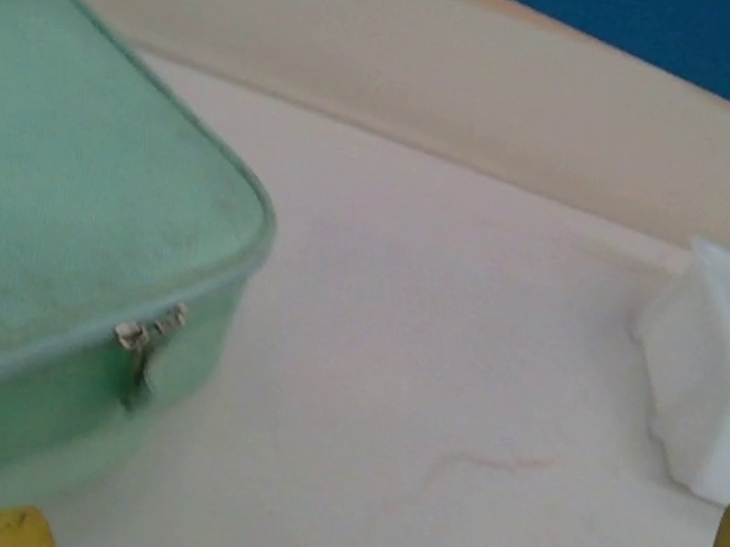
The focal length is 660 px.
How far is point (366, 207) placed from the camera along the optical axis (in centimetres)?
46.4

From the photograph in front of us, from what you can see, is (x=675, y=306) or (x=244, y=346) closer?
(x=244, y=346)

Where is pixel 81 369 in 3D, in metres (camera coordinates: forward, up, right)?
(0.204, -0.030, -0.088)

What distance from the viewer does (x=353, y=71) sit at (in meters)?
0.535

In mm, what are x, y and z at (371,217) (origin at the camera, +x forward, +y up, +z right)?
(457, 39, 5)

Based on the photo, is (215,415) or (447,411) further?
(447,411)

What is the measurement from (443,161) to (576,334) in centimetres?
18.8

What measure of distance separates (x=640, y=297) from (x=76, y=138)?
434 mm

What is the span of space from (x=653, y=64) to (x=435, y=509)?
408mm

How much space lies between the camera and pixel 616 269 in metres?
0.540

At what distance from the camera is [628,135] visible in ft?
1.872

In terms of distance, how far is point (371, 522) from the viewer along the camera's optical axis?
293mm

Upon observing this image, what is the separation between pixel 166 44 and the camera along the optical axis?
520 millimetres

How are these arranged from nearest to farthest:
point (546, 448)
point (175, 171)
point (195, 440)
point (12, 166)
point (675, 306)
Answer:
point (12, 166), point (175, 171), point (195, 440), point (546, 448), point (675, 306)

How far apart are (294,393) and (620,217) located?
422 millimetres

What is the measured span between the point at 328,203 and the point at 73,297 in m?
0.261

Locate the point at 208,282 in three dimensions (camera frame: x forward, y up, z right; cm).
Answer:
(23.4, -0.3, -5.5)

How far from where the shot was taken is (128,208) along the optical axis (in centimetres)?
23.8

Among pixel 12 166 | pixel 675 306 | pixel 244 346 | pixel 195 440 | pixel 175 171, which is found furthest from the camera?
pixel 675 306

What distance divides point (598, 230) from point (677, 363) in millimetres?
191

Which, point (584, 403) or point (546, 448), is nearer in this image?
point (546, 448)

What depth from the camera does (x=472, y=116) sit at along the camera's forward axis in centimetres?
56.1

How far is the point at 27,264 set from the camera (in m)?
0.205
